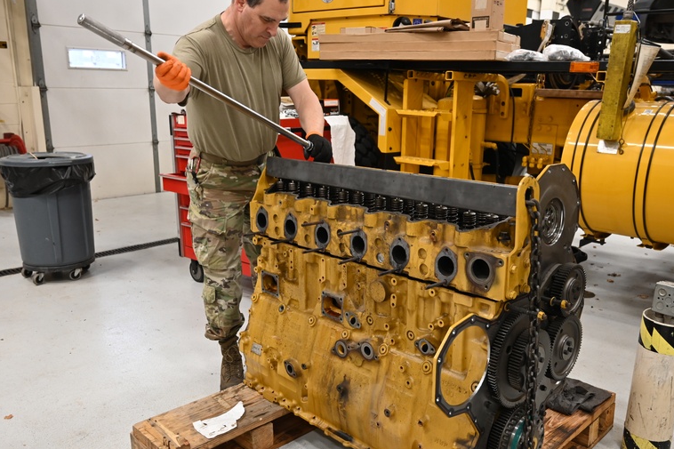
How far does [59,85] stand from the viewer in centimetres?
743

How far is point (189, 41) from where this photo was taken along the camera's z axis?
2.50 meters

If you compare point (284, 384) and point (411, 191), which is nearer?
point (411, 191)

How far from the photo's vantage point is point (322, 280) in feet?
7.50

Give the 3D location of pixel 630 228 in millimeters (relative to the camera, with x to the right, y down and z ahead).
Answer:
(1815, 27, 3577)

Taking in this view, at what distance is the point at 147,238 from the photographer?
5.95 m

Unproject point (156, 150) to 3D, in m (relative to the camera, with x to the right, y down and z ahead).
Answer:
(-2.55, -1.04, 8.57)

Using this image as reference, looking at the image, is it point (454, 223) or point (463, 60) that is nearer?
point (454, 223)

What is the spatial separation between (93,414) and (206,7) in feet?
23.9

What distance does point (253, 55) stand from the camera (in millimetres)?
2679

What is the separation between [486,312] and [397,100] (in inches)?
138

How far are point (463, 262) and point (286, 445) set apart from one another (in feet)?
4.19

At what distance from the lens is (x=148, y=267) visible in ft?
16.5

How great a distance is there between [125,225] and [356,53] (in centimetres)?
334

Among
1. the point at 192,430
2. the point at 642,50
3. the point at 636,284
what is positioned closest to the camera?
the point at 192,430

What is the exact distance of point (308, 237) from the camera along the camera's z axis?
2.31 meters

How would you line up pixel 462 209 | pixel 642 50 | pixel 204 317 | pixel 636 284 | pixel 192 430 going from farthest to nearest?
pixel 636 284 → pixel 204 317 → pixel 642 50 → pixel 192 430 → pixel 462 209

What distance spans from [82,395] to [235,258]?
1.05m

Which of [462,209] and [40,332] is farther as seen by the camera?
[40,332]

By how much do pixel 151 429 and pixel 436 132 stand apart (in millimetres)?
3162

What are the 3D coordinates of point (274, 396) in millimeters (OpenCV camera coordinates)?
(-265, 733, 2513)

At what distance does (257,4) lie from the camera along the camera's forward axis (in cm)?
241

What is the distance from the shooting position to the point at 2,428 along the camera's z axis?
2.69 metres
